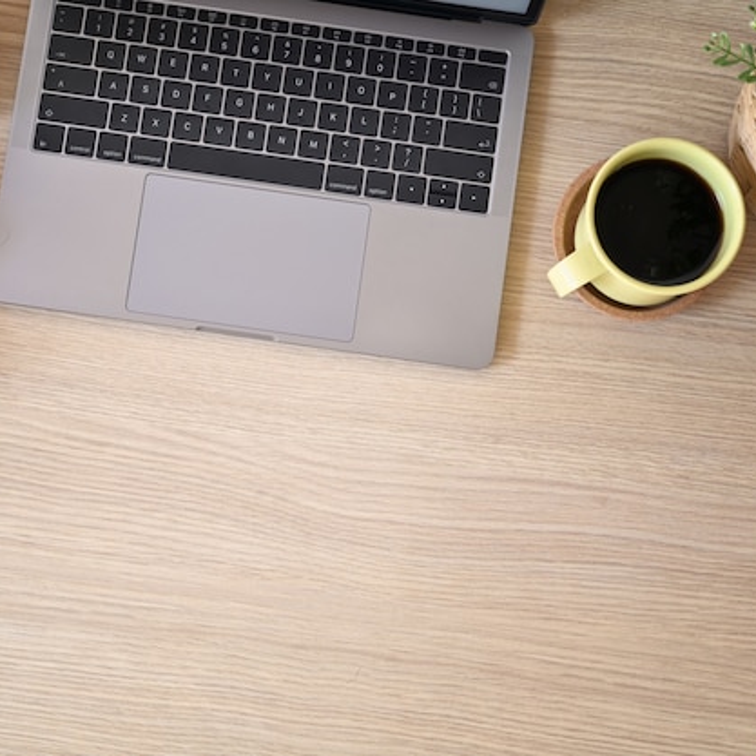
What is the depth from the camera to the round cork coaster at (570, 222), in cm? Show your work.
Edges: (576, 178), (675, 313)
Actual size across the line of sight: about 12.7 cm
Size in the image = sqrt((675 - 576)^2 + (313 - 178)^2) = 167 px
Focal length: about 1070 px
Depth = focal length * actual size / size in the image = 1070 * 12.7 / 167 = 81.4 cm
